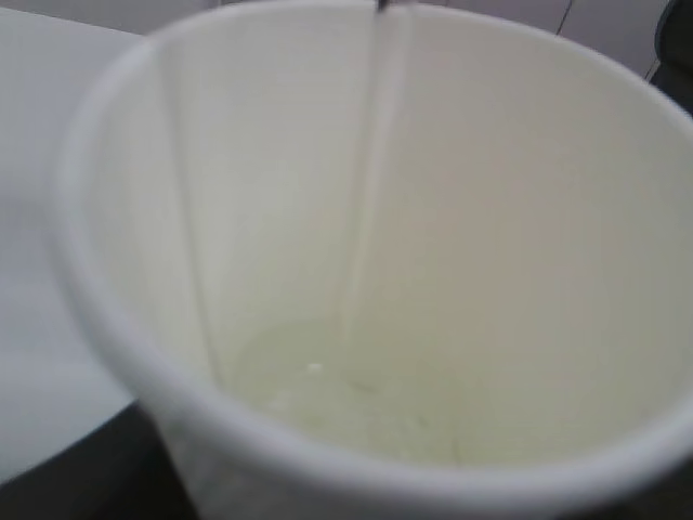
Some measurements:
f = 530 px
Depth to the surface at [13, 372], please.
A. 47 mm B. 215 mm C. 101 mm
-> B.
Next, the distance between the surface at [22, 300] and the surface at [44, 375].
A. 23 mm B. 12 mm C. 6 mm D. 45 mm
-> D.
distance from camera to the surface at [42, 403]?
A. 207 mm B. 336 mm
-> A.
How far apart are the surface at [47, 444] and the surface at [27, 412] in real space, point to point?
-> 17 mm
